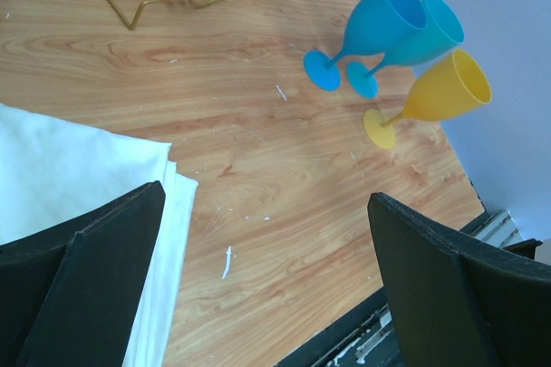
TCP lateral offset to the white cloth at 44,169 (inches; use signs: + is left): 7
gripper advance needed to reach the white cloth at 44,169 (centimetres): 9
